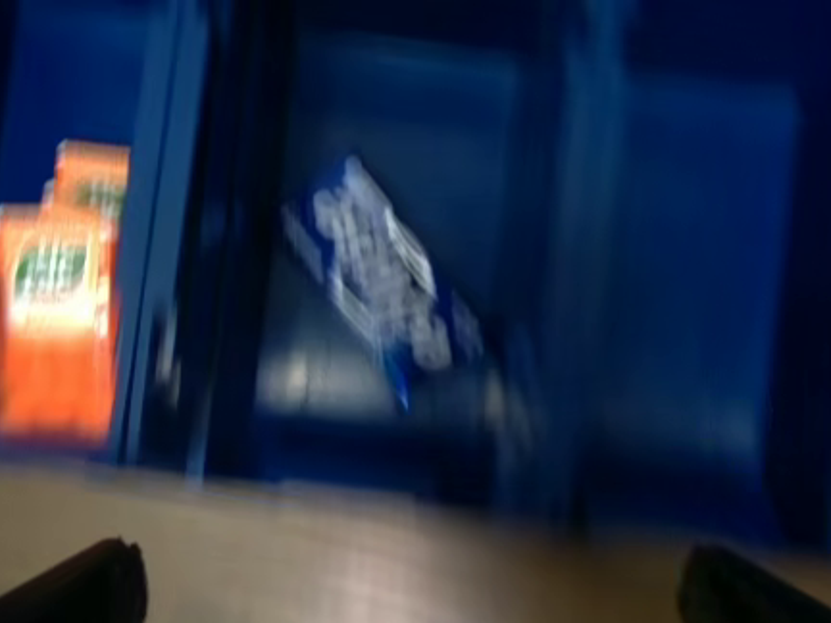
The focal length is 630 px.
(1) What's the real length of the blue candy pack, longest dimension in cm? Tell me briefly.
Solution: At its longest, the blue candy pack measures roughly 7.8 cm.
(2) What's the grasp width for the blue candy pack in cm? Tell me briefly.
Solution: The span of the blue candy pack from edge to edge is 3.5 cm.
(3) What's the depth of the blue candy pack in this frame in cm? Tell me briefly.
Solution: Relative to the camera, the blue candy pack sits at a depth of 21.6 cm.
